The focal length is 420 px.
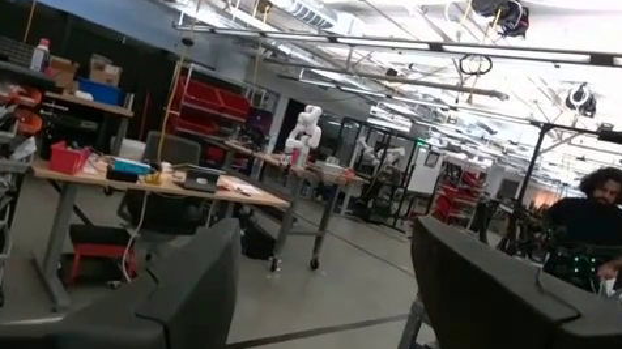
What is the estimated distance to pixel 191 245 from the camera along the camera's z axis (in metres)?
0.085

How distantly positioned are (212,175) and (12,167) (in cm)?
116.8

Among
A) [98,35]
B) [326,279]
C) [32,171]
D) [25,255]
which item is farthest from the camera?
[98,35]

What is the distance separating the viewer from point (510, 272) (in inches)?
2.98

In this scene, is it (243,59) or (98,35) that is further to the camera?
(243,59)

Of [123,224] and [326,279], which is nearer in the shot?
[123,224]

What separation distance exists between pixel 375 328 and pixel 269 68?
373.3 centimetres

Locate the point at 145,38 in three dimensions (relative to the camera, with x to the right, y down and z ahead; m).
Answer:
(-2.027, -1.665, 4.995)

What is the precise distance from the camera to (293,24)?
5552mm

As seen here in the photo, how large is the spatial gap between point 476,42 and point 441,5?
0.560m

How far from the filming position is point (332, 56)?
5811 mm

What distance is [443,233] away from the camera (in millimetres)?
95

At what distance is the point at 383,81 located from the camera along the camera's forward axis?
18.627 ft

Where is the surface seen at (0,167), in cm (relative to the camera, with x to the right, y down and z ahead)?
(-142.3, -2.9, 183.2)

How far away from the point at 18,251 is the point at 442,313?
3230 millimetres

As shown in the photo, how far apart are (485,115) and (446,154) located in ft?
2.176

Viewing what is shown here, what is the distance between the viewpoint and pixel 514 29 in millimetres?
4078

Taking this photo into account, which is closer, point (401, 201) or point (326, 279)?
point (326, 279)

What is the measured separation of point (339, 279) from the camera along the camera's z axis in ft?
13.566

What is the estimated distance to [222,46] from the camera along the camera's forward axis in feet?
18.064

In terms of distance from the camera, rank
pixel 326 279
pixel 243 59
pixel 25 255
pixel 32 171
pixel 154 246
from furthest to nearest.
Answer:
pixel 243 59 > pixel 326 279 > pixel 154 246 > pixel 25 255 > pixel 32 171

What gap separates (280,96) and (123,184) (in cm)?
367.5

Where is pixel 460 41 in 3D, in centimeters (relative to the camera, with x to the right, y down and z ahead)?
(159.5, -142.8, 457.3)
